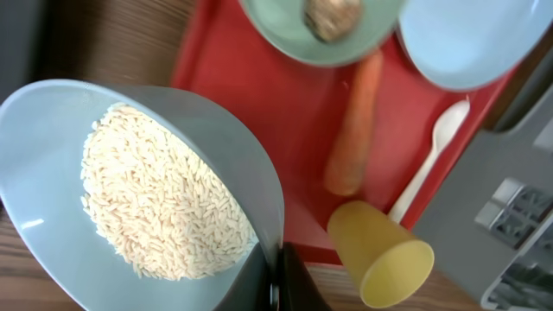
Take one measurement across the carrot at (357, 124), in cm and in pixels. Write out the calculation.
Physical size ≈ 12.7 cm
Endpoints: (338, 194), (379, 51)
Apparent size = √((379 − 338)² + (194 − 51)²) = 149 px
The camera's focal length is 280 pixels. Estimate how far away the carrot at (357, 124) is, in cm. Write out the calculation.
Depth = focal length × physical size / apparent size = 280 × 12.7 / 149 = 23.9 cm
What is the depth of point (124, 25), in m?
0.185
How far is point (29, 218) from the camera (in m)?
0.110
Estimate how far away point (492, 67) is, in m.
0.268
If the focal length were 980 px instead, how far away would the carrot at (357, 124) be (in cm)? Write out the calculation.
Depth = focal length × physical size / apparent size = 980 × 12.7 / 149 = 83.5 cm
